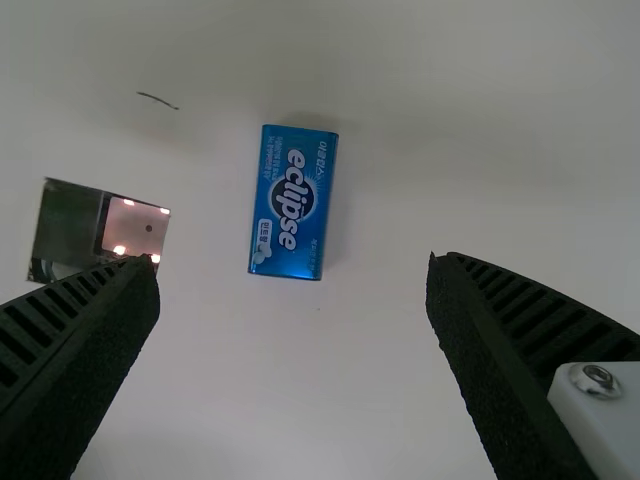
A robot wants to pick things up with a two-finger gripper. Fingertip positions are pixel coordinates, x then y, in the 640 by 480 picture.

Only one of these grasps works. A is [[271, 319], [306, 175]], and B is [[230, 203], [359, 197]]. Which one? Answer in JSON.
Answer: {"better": "B", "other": "finger_hits_object"}

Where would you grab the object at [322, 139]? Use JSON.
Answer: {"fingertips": [[238, 196], [348, 208]]}

